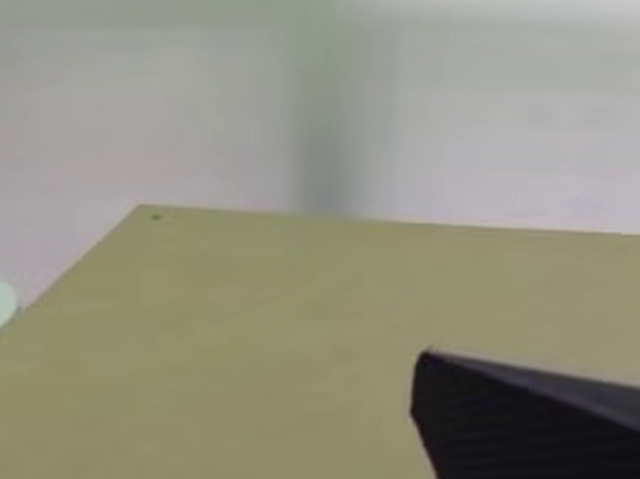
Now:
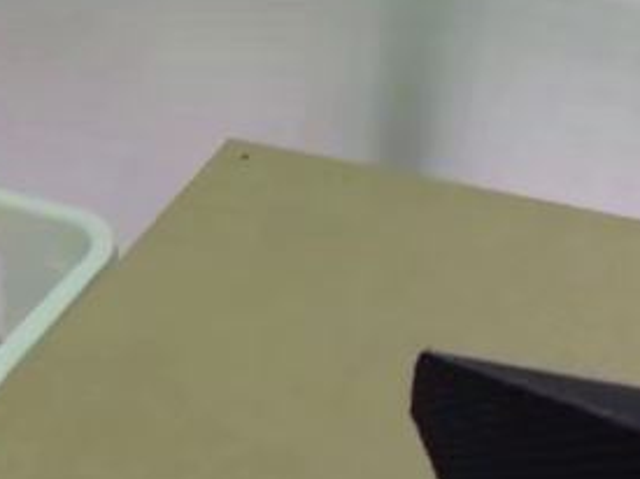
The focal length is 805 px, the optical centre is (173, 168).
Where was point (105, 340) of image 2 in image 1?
[9, 387]
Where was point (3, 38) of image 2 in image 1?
out of view
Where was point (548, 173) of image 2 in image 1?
[476, 213]
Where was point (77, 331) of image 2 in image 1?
out of view
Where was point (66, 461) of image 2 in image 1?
out of view
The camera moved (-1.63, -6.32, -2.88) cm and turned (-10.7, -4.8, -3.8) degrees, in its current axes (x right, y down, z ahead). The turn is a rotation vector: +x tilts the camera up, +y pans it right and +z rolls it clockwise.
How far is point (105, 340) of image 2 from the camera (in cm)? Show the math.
Match in image 1: (9, 387)
Lens distortion: too large to triangulate
Depth ≈ 43.1 cm
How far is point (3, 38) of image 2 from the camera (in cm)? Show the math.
Match in image 1: out of view, so can't triangulate
Depth ≈ 75.9 cm
